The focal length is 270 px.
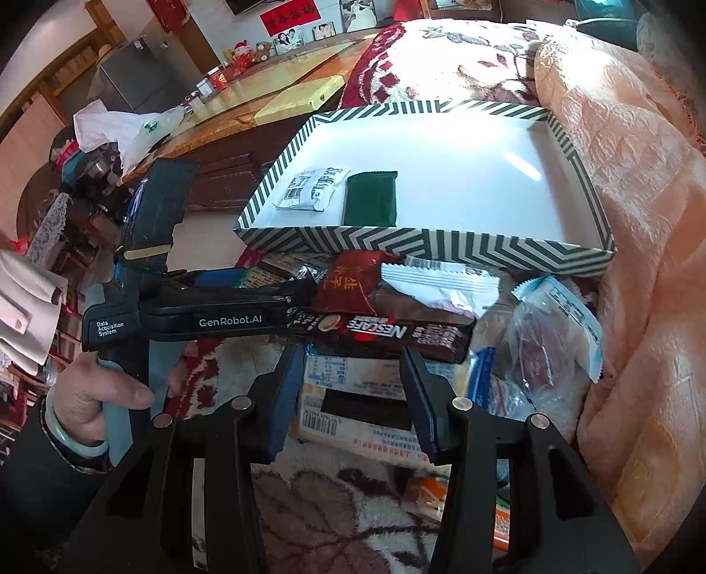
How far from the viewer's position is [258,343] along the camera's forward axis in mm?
213

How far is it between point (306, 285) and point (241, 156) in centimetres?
65.5

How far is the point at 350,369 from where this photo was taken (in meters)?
0.147

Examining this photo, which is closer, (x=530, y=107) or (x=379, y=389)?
(x=379, y=389)

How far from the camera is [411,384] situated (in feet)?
0.298

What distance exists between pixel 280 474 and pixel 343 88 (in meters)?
0.681

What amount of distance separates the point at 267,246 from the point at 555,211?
0.888 ft

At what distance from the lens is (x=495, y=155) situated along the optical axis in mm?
235

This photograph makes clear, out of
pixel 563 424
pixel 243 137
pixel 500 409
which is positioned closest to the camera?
pixel 500 409

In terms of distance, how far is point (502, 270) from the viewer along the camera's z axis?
184 mm

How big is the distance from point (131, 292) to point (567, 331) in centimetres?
24.9

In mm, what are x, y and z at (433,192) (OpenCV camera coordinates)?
(77, -88, 231)

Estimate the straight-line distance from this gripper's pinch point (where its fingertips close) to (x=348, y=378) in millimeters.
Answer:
21

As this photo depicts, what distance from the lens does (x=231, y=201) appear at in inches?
34.87

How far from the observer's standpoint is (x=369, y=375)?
5.42 inches

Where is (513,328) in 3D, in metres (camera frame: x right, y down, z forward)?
(0.078, 0.019, 0.112)

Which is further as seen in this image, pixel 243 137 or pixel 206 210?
pixel 206 210

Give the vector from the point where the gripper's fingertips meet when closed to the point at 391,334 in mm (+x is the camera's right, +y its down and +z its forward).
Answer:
(20, -13, 9)

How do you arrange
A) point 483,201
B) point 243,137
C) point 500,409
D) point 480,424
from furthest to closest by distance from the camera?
point 243,137
point 483,201
point 500,409
point 480,424

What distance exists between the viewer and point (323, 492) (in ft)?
0.468

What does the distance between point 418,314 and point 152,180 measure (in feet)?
0.520

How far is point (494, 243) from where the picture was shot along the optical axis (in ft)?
0.511

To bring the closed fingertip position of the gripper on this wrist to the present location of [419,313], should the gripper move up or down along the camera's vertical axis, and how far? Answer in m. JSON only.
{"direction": "up", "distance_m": 0.023}

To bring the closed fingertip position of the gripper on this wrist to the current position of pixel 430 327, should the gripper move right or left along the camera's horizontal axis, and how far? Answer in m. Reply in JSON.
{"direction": "right", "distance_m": 0.040}

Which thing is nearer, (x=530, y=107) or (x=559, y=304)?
(x=559, y=304)

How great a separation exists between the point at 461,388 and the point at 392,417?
0.119 ft

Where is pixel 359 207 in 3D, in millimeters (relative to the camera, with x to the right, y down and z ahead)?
(8, -73, 238)
